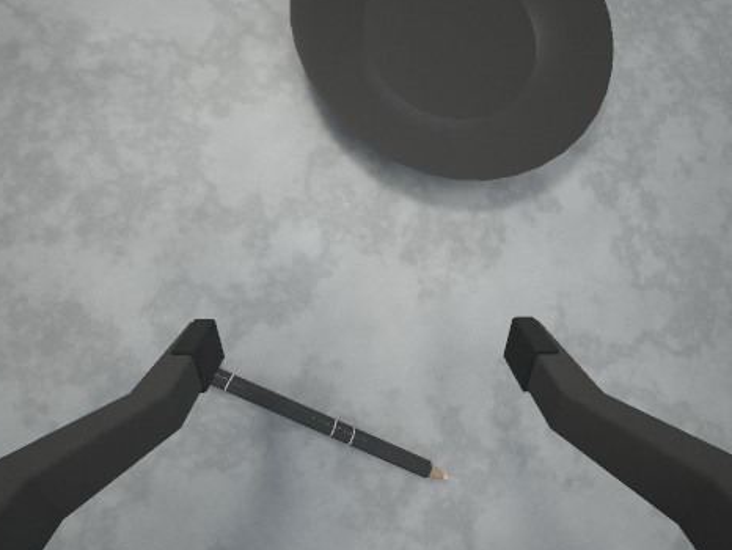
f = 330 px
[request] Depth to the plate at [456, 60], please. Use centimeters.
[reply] 18.0 cm
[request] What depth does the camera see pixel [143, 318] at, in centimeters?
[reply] 14.8 cm
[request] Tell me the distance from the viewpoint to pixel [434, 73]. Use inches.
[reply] 7.0 in
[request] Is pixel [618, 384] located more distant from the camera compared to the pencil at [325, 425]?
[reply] yes
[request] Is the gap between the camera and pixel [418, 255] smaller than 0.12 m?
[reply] no
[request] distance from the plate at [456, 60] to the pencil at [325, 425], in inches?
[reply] 7.9 in
